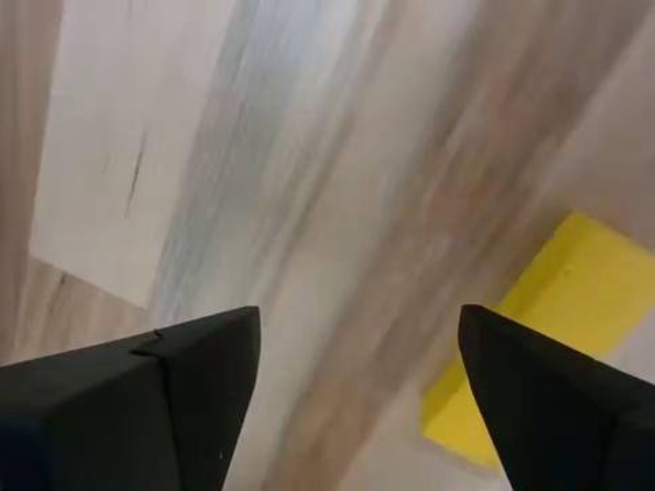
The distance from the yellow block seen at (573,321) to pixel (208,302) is 10.6 cm.
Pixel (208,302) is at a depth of 13.9 cm.
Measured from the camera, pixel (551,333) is 12.0 cm away.
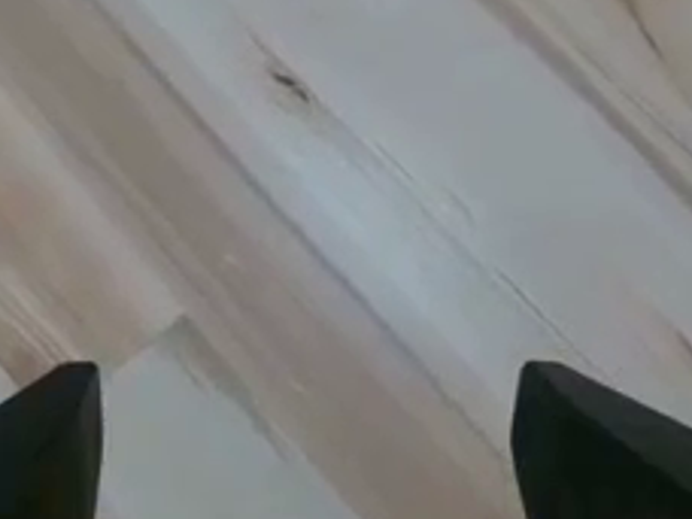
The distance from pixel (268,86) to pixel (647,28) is 9.9 cm.
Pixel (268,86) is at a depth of 25.6 cm.
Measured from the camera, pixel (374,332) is 24.4 cm away.
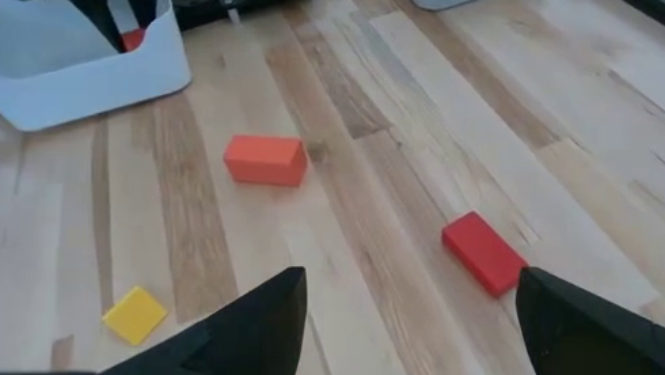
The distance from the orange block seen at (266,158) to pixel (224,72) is 19.0 cm.
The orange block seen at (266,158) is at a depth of 37.1 cm.
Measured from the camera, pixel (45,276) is 37.0 cm away.
